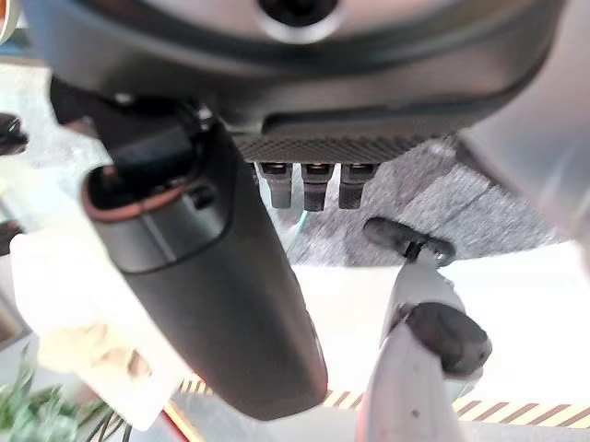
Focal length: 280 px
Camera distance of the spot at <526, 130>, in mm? ~166 mm
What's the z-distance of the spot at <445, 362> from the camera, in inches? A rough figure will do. ~11 in
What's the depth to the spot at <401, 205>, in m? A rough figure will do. ~0.62 m
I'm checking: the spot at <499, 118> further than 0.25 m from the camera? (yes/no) No
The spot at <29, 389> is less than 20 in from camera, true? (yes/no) No
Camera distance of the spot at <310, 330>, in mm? ~95 mm
